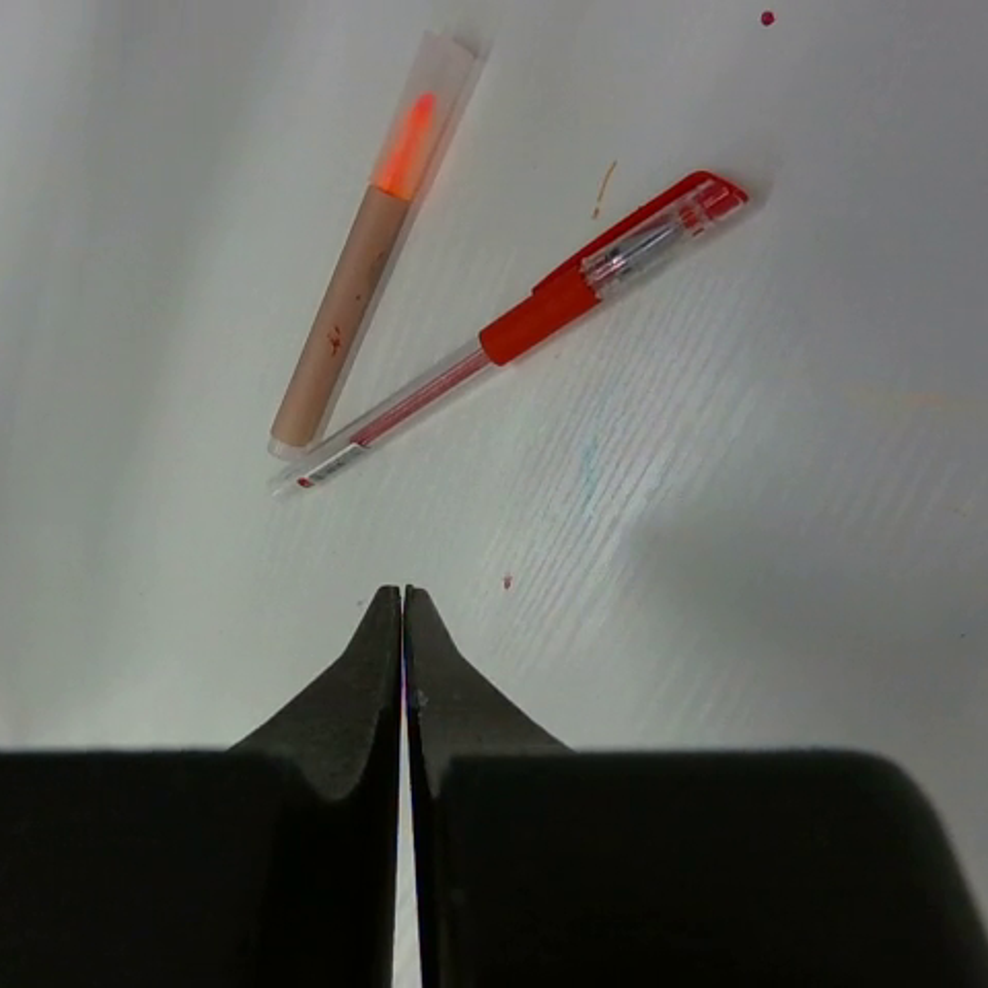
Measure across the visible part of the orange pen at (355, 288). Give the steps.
Real size ≈ 12.1 cm
Edges: (290, 458), (452, 42)
Size in pixels = √((452 − 290)² + (458 − 42)²) = 446 px
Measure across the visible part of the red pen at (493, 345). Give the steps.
Real size ≈ 14.7 cm
Edges: (283, 491), (730, 182)
Size in pixels = √((730 − 283)² + (491 − 182)²) = 543 px
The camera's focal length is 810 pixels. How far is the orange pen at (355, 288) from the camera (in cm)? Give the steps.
Distance = focal length × real size / size in pixels = 810 × 12.1 / 446 = 22.0 cm
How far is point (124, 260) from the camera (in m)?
0.280
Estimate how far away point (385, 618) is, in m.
0.128
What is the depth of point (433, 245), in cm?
21.2
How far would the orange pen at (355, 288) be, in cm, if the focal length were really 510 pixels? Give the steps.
Distance = focal length × real size / size in pixels = 510 × 12.1 / 446 = 13.8 cm
